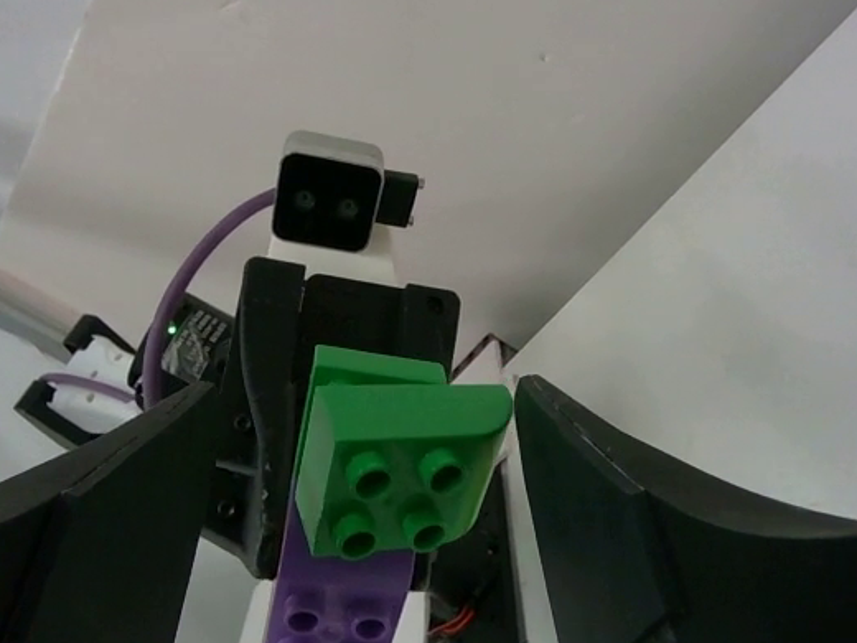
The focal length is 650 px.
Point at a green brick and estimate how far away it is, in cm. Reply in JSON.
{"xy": [399, 457], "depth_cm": 12.2}
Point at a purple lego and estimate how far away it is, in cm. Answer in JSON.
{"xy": [333, 607], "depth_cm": 14.9}
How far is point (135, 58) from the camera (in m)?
0.616
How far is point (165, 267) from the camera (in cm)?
73.1
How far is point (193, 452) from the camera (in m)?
0.125
